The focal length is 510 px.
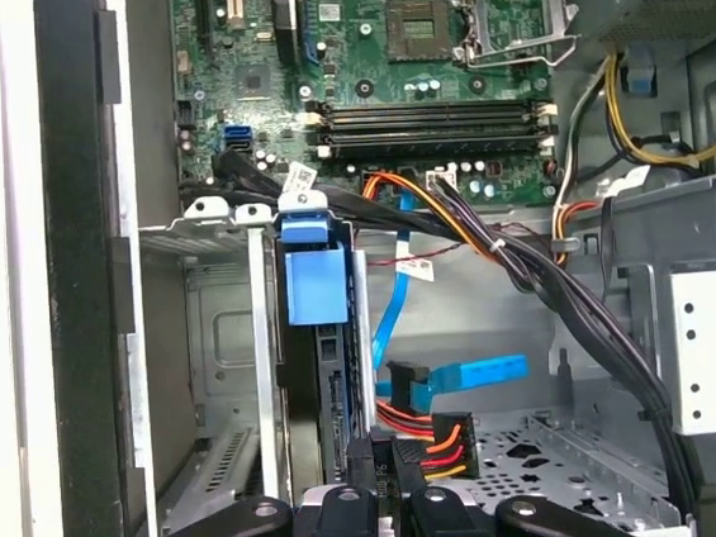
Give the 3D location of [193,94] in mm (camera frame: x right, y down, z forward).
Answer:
(-104, -110, 314)

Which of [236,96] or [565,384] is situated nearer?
[236,96]

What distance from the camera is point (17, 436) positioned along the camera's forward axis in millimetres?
317

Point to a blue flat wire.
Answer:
[482,372]

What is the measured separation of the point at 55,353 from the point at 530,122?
0.29m

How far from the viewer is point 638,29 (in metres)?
0.30

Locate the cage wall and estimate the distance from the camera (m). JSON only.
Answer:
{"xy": [222, 329], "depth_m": 0.325}

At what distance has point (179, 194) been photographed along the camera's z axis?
11.71 inches

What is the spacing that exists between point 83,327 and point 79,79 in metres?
0.08

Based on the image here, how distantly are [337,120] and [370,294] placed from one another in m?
0.11

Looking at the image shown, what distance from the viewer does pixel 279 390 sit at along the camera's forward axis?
18.3 centimetres

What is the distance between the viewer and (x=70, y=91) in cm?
15.7

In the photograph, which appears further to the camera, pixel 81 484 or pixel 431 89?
pixel 431 89

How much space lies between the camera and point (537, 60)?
33.0cm

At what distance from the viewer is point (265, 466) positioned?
0.588 ft

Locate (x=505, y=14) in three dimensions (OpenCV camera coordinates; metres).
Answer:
(0.097, -0.169, 0.333)

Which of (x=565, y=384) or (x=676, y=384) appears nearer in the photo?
(x=676, y=384)

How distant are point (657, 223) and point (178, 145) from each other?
0.27 meters

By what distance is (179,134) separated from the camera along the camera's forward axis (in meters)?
0.30
